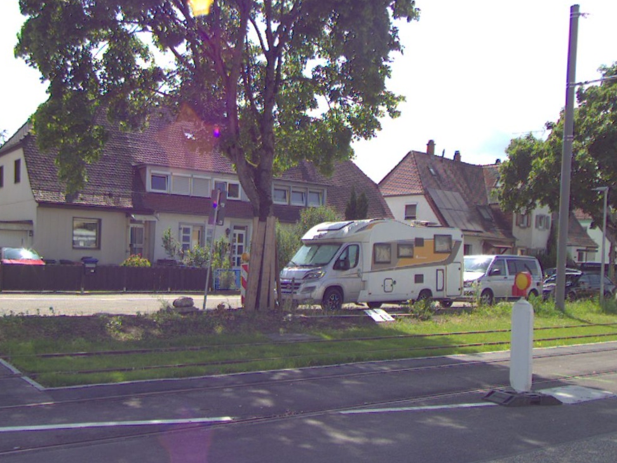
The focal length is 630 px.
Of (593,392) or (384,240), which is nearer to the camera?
(593,392)

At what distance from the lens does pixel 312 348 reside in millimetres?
11205

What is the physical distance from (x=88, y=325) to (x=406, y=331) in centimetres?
725

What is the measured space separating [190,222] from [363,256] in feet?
47.5

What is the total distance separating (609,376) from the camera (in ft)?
32.5

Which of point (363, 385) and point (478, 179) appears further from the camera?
point (478, 179)

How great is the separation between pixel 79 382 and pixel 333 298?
1170 centimetres

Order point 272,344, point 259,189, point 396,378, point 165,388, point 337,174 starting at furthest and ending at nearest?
point 337,174
point 259,189
point 272,344
point 396,378
point 165,388

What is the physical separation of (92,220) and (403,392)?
27.4 m

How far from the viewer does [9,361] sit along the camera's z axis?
325 inches

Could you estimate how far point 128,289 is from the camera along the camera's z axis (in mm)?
22586

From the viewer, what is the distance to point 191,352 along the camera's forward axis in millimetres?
10041

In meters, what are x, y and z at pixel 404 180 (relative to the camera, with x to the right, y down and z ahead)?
(6.79, -3.47, 47.55)

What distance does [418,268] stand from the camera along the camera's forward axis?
68.9 feet

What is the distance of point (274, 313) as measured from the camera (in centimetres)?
1518

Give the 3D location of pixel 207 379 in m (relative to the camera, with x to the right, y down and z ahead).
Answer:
(-1.32, 1.85, 7.99)

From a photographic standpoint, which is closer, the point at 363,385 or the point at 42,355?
the point at 363,385

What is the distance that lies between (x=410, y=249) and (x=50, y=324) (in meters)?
12.7

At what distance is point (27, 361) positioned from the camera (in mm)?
8289

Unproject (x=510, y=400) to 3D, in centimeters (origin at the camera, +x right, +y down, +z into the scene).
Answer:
(234, 192, 770)

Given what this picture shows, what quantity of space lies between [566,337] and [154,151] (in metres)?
23.2

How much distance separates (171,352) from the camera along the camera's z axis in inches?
393

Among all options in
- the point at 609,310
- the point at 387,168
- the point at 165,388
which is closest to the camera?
the point at 165,388
